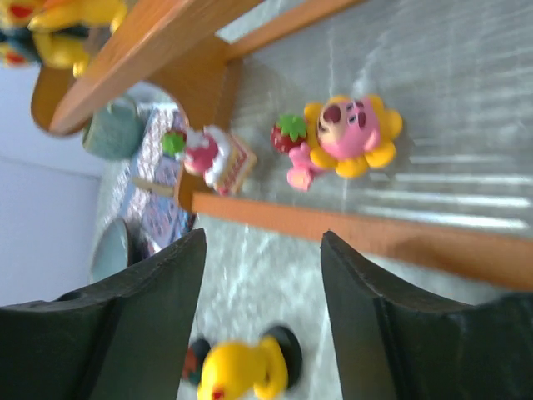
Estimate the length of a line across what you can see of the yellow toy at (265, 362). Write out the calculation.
Real size ≈ 6.6 cm
Endpoints: (203, 362), (301, 362)
Size in pixels = 301 - 203 = 98 px
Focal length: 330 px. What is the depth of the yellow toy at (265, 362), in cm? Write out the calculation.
Depth = focal length · real size / size in pixels = 330 · 6.6 / 98 = 22.2 cm
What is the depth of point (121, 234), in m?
0.538
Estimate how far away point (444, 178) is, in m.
0.174
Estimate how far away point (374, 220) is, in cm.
17.4
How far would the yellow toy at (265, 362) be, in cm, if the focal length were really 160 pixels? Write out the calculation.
Depth = focal length · real size / size in pixels = 160 · 6.6 / 98 = 10.8 cm
